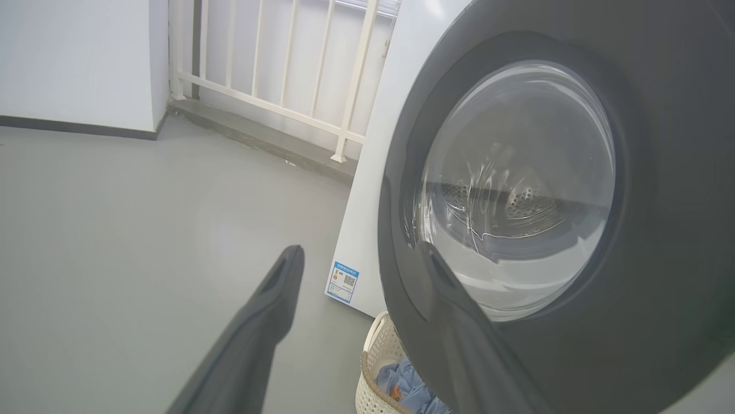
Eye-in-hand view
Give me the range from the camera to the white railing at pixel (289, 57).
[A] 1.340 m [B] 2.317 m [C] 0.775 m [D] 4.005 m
[A]
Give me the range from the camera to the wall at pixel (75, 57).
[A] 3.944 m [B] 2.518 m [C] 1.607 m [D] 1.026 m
[D]
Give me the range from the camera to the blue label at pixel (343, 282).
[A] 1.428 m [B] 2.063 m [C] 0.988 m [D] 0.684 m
[D]
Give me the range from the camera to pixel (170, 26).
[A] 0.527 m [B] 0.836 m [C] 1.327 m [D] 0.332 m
[C]
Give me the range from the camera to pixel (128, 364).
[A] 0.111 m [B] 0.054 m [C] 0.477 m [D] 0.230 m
[C]
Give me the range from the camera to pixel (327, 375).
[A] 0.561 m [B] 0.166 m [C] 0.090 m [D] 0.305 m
[A]
